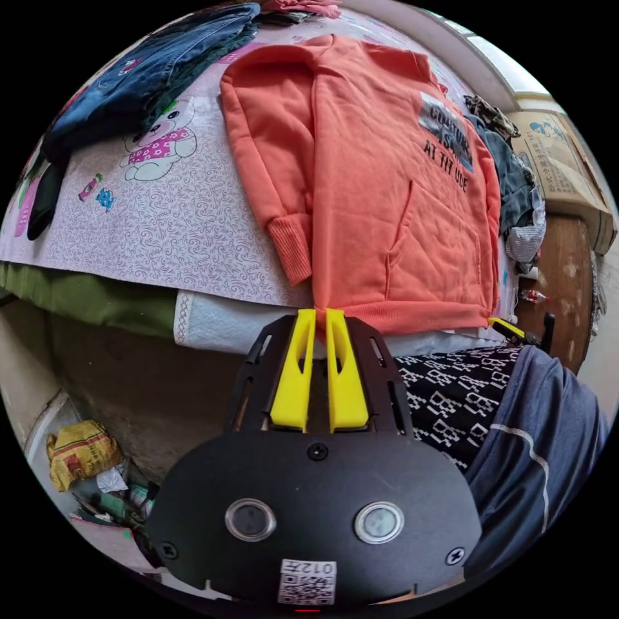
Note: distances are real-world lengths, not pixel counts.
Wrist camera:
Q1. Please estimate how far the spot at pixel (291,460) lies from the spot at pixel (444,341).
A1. Looks like 45.8 centimetres.

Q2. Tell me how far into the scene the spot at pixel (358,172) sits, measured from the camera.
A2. It's 18.4 centimetres away.

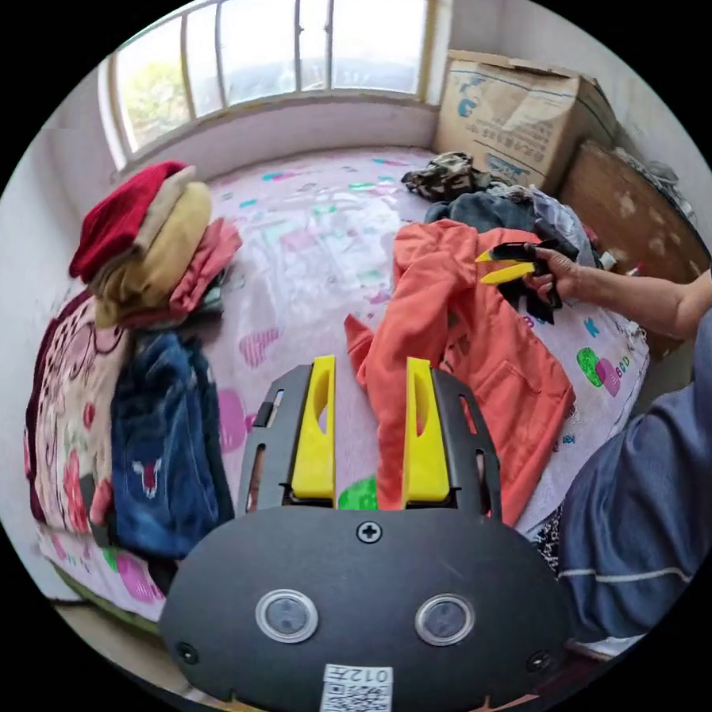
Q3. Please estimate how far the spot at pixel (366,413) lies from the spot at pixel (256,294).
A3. Looks like 42.2 centimetres.

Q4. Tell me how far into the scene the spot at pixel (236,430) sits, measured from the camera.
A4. It's 39.2 centimetres away.

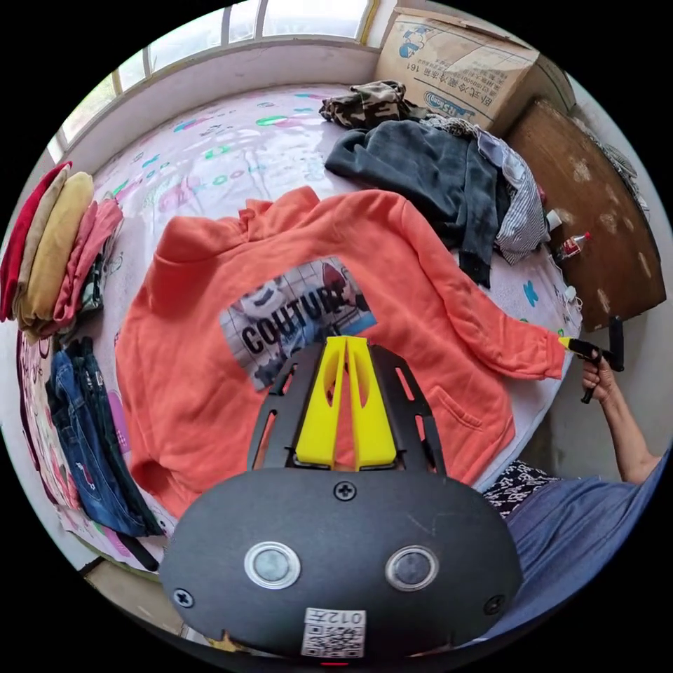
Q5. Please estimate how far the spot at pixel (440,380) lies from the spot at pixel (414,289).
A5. Looks like 17.3 centimetres.

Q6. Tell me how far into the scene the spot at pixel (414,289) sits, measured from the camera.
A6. It's 34.5 centimetres away.

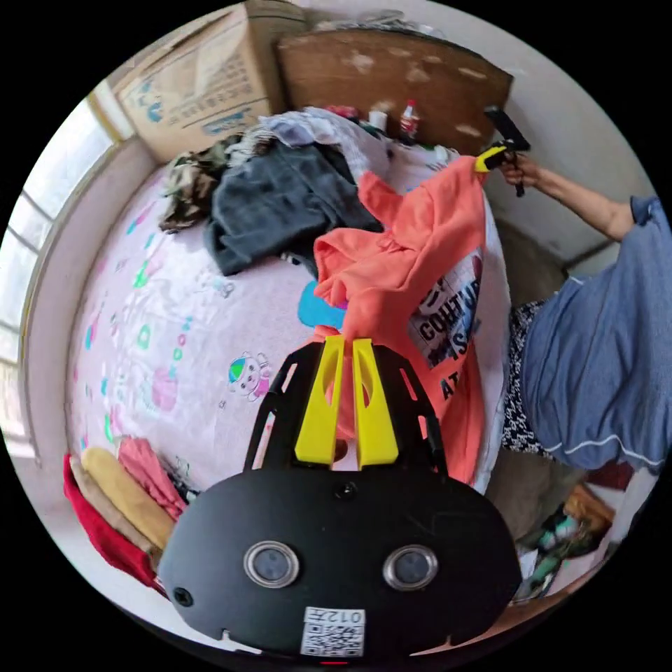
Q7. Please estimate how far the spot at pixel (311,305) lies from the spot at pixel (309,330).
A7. Looks like 6.3 centimetres.

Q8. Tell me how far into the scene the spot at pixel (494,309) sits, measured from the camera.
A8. It's 47.0 centimetres away.

